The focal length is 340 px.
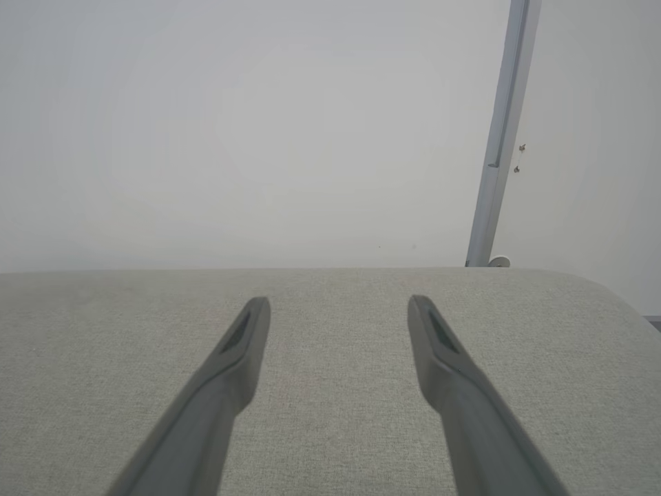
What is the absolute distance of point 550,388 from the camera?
0.306 metres

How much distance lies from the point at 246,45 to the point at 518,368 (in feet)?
1.743

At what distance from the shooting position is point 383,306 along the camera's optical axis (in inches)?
16.68

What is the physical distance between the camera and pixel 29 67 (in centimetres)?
50.0

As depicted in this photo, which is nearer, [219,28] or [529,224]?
[219,28]

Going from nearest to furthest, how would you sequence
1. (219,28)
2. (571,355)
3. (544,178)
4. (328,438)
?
(328,438), (571,355), (219,28), (544,178)

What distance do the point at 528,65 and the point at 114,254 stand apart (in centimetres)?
79.4

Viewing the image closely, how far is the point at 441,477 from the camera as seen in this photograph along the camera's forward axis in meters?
0.241

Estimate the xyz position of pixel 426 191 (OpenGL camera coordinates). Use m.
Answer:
(0.161, 0.095, -0.566)

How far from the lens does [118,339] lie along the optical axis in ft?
1.214

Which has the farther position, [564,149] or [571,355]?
[564,149]

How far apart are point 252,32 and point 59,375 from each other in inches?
18.92

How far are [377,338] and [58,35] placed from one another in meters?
0.625

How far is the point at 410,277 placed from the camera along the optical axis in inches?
18.99

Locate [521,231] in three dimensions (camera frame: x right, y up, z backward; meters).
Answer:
(0.369, 0.031, -0.648)

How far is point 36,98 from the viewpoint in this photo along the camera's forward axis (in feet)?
1.711

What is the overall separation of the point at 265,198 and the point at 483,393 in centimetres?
54.7

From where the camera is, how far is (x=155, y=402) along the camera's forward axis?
298 millimetres

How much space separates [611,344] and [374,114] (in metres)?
0.417

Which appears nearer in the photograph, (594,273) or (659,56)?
(659,56)

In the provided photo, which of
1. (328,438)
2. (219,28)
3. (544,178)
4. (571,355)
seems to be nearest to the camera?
(328,438)

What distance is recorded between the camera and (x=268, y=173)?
1.854ft

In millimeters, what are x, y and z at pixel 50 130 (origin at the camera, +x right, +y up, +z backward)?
(-467, 196, -546)
